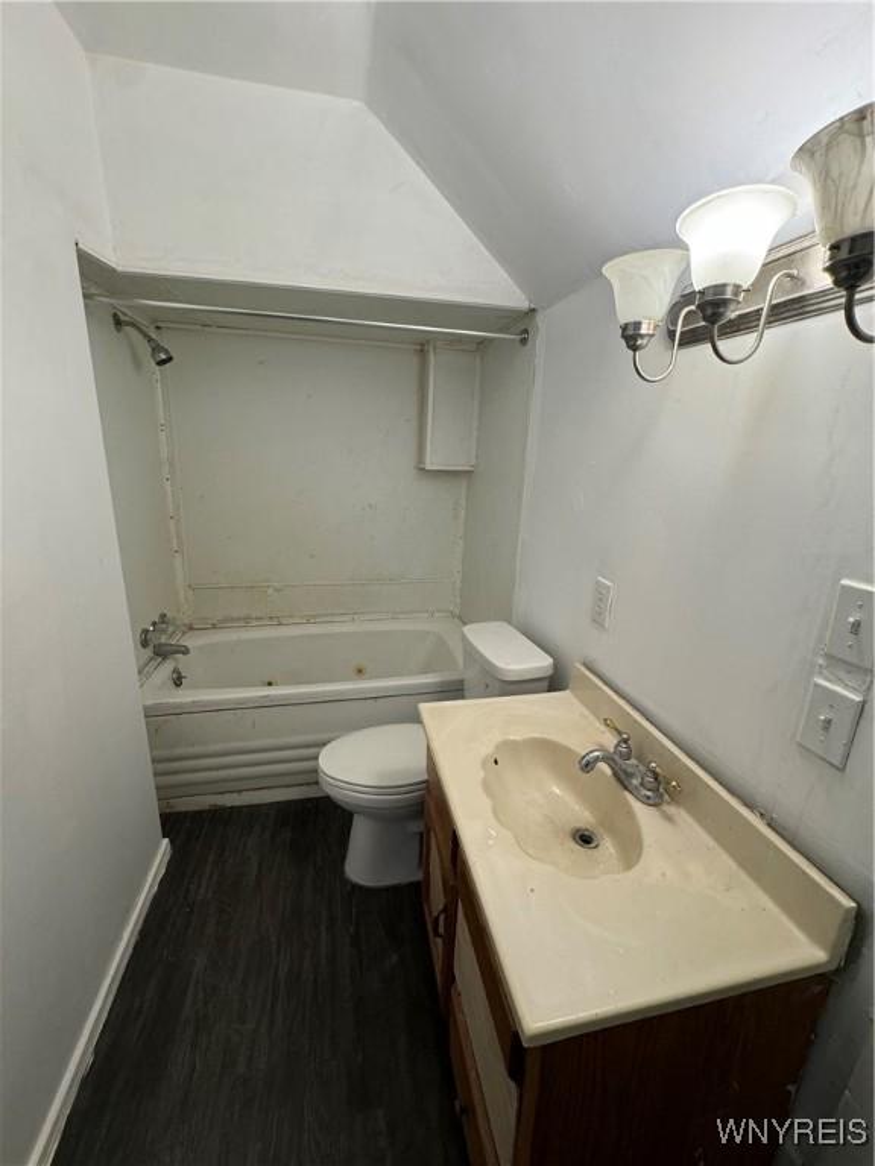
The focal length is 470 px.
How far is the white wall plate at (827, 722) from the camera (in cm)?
69.1
